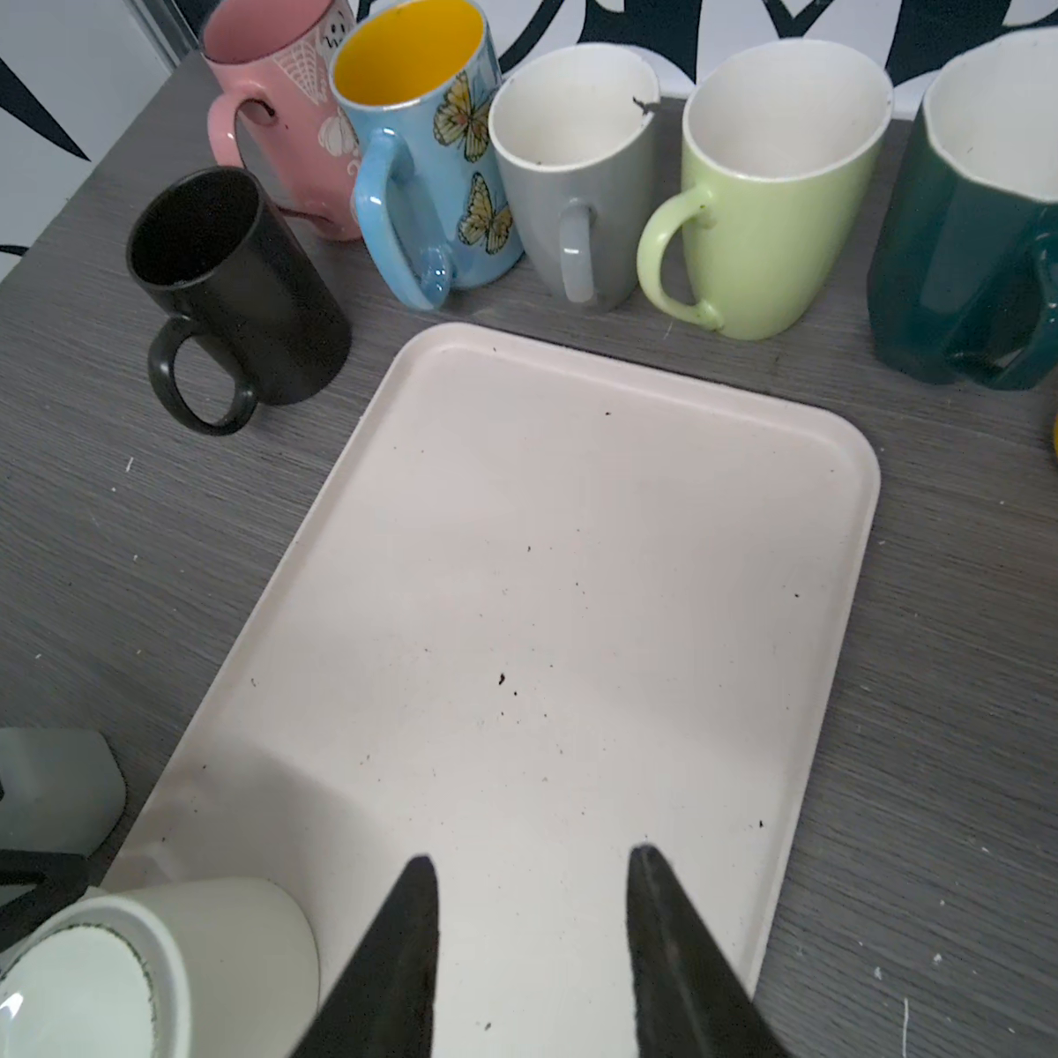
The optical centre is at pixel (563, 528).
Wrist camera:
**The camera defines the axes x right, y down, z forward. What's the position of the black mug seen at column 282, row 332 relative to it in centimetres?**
(-14.7, -10.6, 33.6)

